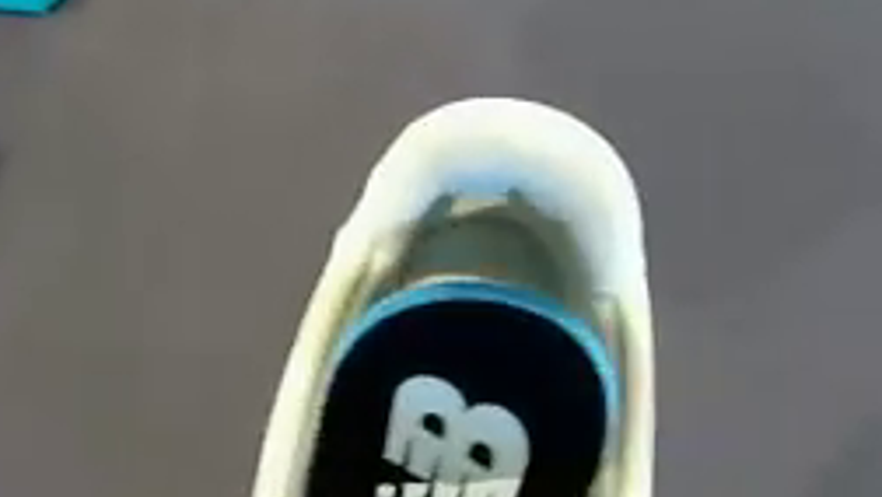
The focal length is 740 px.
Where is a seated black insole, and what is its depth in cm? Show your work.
Position in the image: (463, 425)
Endpoints: (329, 383), (595, 469)
Size in the image = √((595 - 329)² + (469 - 383)²) = 280 px
Real size ≈ 5.2 cm
Distance = focal length × real size / size in the image = 740 × 5.2 / 280 = 13.7 cm
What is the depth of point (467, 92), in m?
0.244
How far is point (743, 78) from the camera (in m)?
0.239
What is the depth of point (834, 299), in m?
0.218
